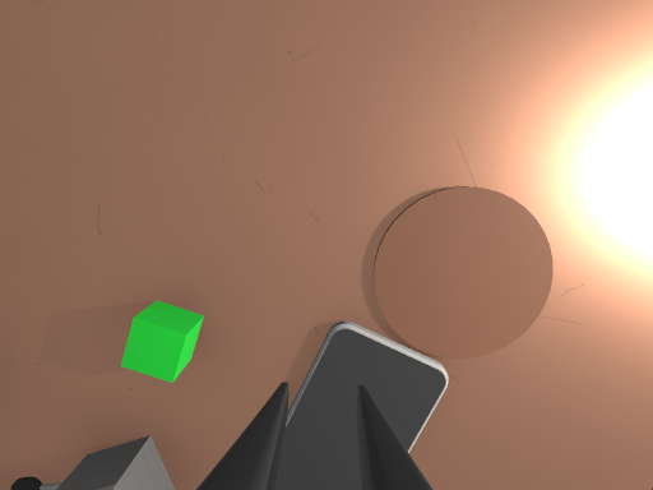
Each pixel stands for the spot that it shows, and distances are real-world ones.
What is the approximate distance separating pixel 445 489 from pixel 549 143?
0.207 meters

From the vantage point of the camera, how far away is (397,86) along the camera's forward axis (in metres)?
0.215

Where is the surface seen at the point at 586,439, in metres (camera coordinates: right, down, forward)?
(0.151, 0.113, 0.247)

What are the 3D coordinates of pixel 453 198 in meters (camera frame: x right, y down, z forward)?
(0.066, -0.024, 0.220)

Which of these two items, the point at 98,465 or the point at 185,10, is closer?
the point at 185,10

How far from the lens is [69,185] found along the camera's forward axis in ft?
0.754

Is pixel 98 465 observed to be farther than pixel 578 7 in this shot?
Yes

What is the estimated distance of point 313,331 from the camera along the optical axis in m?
0.240

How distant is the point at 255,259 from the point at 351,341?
0.069 metres

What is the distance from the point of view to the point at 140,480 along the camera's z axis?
23.4 centimetres

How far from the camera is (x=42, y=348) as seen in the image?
0.248m

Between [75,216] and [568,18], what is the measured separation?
0.272m

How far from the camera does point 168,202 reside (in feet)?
0.753

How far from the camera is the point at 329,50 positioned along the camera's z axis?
21.3 cm

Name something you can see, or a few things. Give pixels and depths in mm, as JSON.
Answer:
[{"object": "cube", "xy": [162, 341], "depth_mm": 215}, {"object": "coaster", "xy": [463, 272], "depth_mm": 227}, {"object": "key", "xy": [33, 484], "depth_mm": 261}, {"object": "phone", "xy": [333, 406], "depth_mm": 239}]

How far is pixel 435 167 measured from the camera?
0.727 ft

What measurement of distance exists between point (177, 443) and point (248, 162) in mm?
173
